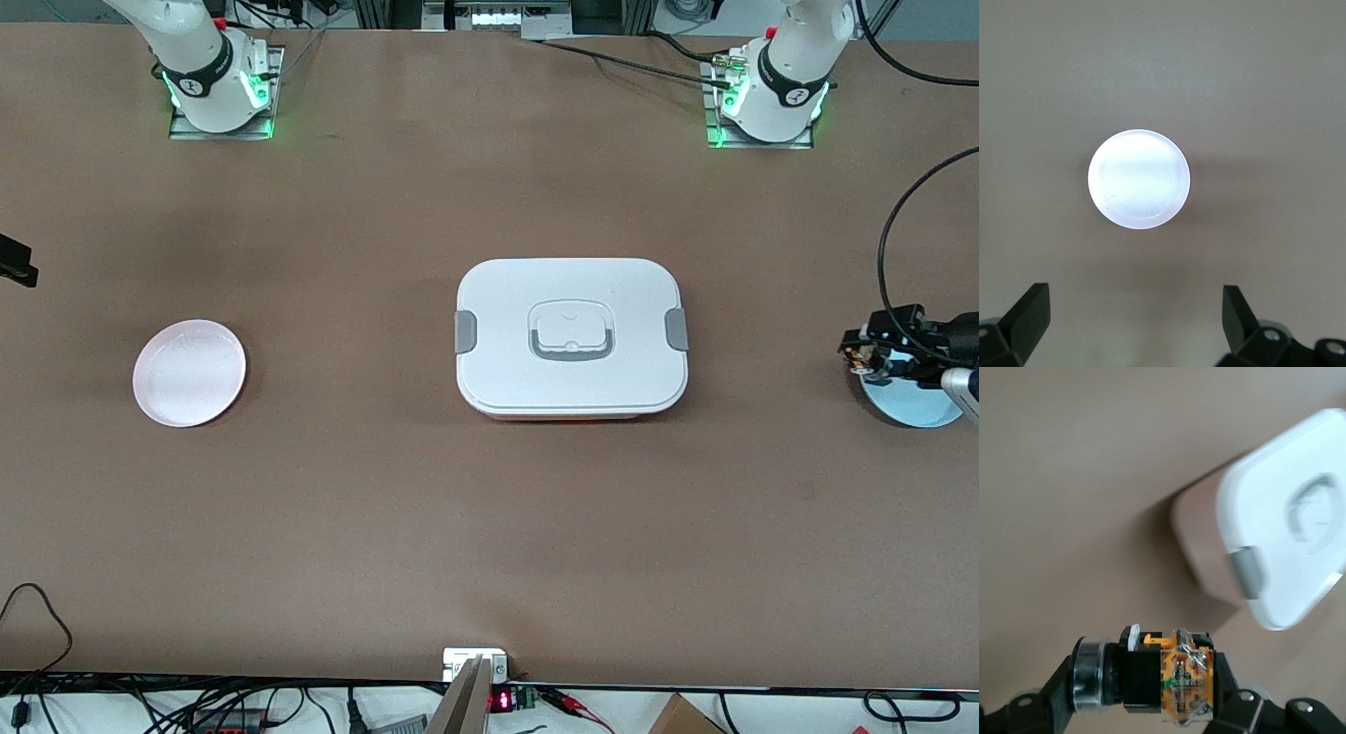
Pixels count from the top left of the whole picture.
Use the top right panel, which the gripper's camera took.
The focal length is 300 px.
What distance separates the pale plate at (1139,178) from the camera?
(1) 113.1 centimetres (2) 54.4 centimetres
Answer:
(2) 54.4 centimetres
I need the width of the pale plate at (1139,178).
(1) 18.5 centimetres (2) 39.3 centimetres
Answer:
(1) 18.5 centimetres
